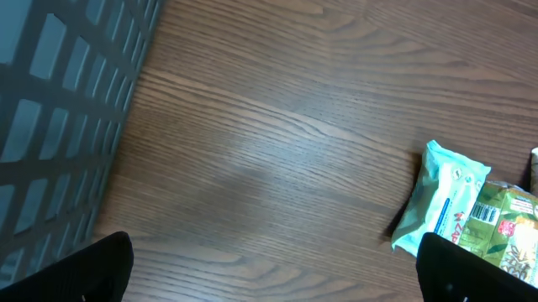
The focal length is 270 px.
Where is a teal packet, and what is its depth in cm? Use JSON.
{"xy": [452, 175], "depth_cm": 28.1}
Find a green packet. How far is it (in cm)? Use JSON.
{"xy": [499, 235], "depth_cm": 29.1}
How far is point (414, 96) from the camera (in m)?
0.311
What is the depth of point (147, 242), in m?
0.276
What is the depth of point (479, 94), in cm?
32.1
